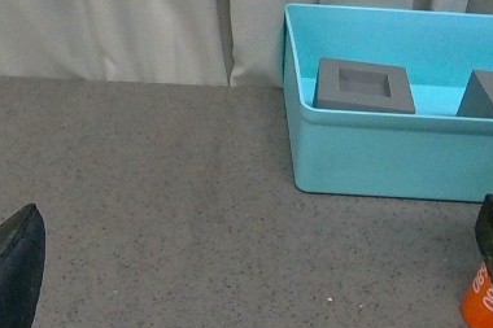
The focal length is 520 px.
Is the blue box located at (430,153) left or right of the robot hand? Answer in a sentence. For the blue box located at (430,153), it's right.
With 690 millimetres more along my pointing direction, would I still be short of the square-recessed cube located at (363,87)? No.
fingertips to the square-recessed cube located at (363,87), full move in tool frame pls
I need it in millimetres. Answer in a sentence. You'd move 151 millimetres right, 164 millimetres down and 390 millimetres forward.
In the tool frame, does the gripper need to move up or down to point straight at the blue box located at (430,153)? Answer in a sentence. In the gripper's own frame, the vertical direction toward the blue box located at (430,153) is down.
